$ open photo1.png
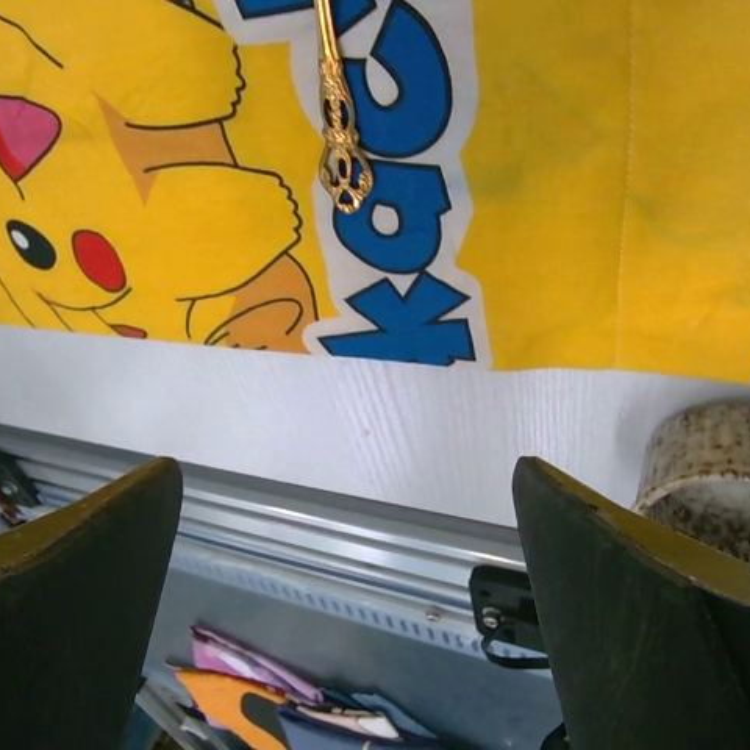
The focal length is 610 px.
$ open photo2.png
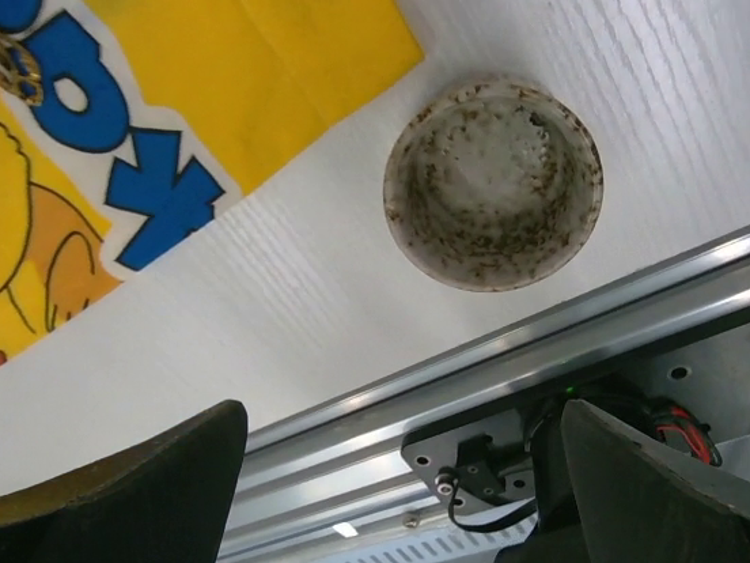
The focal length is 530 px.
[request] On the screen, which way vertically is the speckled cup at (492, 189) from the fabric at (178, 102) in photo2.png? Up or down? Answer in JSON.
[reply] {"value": "down"}
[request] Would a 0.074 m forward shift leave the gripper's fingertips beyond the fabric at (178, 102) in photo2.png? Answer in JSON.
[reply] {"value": false}
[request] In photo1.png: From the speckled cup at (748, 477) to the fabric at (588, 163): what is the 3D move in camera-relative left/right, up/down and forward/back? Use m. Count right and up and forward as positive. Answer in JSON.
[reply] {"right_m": -0.055, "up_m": 0.095, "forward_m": -0.010}
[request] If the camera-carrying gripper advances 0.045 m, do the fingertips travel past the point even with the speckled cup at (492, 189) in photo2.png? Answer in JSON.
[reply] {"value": false}
